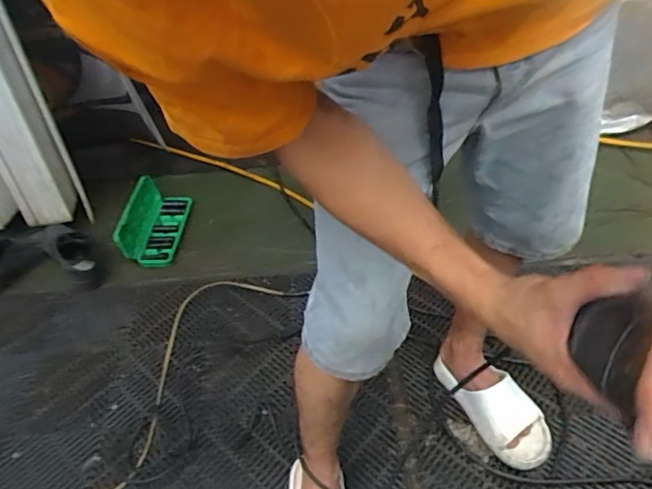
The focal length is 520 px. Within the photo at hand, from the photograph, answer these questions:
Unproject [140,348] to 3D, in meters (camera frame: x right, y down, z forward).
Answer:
(-0.436, 0.244, 1.205)

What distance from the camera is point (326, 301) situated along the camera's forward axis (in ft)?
2.085

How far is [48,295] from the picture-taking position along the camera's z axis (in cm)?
149.7

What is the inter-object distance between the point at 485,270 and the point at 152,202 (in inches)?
50.72

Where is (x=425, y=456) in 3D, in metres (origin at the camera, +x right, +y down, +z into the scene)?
(0.190, 0.406, 1.006)

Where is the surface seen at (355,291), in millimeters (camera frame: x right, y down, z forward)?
(33, 53, 587)

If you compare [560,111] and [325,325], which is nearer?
[560,111]

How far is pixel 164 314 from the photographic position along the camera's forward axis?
1277 mm

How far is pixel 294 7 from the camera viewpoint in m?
0.246

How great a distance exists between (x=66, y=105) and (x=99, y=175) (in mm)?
269

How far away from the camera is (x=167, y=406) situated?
1092mm

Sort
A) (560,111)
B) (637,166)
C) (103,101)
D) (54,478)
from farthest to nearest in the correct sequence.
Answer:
(103,101)
(637,166)
(54,478)
(560,111)

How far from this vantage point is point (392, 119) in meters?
0.540

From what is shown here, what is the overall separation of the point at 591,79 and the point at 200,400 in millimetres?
926

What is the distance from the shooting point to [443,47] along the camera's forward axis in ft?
1.578

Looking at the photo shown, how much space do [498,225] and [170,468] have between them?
29.36 inches

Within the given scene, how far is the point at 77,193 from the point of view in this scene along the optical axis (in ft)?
4.871

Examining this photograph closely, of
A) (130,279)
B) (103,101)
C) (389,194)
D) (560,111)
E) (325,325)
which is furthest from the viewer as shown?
(103,101)

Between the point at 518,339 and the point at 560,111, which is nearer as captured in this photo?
the point at 518,339

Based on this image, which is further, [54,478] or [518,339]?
[54,478]

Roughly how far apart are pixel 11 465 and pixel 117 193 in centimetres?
93.7

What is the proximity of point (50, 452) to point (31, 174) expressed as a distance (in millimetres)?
709

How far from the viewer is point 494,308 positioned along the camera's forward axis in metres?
0.409
